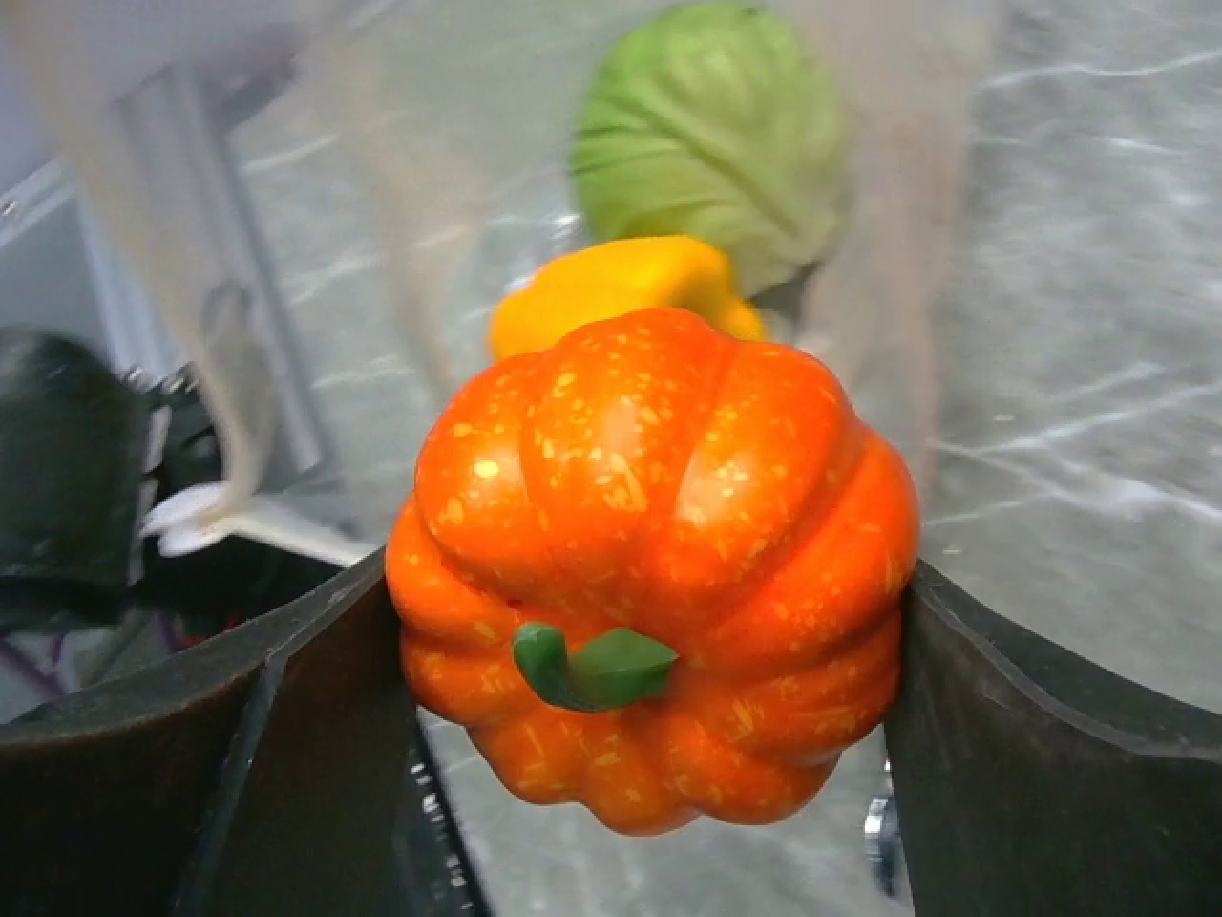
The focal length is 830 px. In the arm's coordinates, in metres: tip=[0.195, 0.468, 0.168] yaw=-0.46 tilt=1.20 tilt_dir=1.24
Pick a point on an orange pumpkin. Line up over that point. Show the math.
Orange pumpkin: at (652, 553)
Spot straight below the gripper: (655, 558)
Gap right in the picture ≈ 0.017 m
Gap up in the picture ≈ -0.009 m
Picture right, in the arm's axes = (cos(yaw), sin(yaw)) = (cos(-0.46), sin(-0.46)) = (0.896, -0.444)
Picture up, in the arm's axes = (-sin(yaw), cos(yaw)) = (0.444, 0.896)
Move = gap right * picture right + gap up * picture up = 0.017 * (0.896, -0.444) + (-0.009) * (0.444, 0.896) = (0.011, -0.016) m
Goal = tip + move = (0.195, 0.468) + (0.011, -0.016) = (0.206, 0.452) m
Distance to move = sqrt(0.011^2 + (-0.016)^2) = 0.019 m
Lined up to begin with (within 0.02 m)? 0.019 < 0.02, so yes
